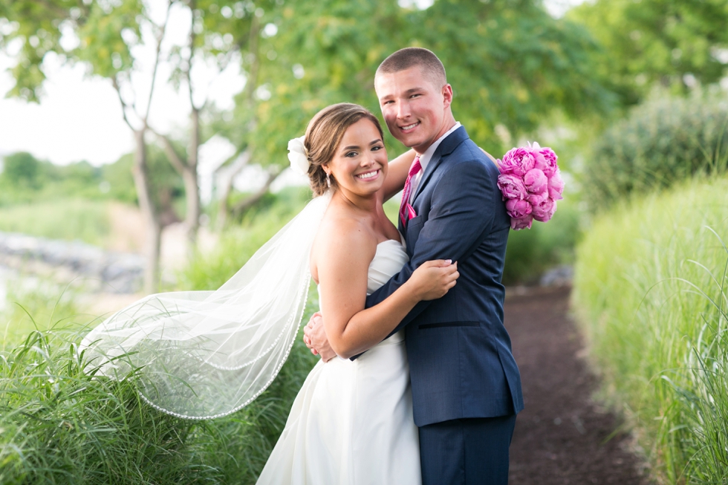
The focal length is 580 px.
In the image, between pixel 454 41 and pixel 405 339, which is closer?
pixel 405 339

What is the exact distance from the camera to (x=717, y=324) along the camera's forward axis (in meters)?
2.94

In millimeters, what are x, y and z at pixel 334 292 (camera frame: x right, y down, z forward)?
(-122, 206, 2418)

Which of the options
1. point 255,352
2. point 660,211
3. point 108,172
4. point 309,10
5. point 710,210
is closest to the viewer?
point 255,352

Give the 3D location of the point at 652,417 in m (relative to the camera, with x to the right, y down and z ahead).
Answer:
(1.90, 1.15, 3.83)

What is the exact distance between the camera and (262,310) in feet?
9.87

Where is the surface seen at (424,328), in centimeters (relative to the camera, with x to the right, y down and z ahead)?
(26, 37, 249)

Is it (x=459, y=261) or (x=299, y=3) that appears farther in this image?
(x=299, y=3)

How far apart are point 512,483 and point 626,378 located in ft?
4.46

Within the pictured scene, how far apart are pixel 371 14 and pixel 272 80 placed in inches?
173

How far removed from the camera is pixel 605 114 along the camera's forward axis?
36.2ft

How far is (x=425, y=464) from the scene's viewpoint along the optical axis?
2482mm

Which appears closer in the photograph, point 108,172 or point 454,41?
point 454,41

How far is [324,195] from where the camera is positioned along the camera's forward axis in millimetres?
2855

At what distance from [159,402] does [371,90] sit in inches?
287

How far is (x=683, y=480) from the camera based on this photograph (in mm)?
3299

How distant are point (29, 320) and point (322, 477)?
399 cm

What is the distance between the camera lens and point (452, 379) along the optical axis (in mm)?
2406

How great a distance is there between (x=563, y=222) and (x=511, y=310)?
649 cm

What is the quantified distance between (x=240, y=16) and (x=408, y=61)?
10213mm

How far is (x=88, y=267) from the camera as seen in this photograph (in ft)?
59.2

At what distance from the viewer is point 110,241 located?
25.3m

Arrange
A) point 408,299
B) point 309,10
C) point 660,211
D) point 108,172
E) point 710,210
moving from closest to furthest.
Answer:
point 408,299 < point 710,210 < point 660,211 < point 309,10 < point 108,172
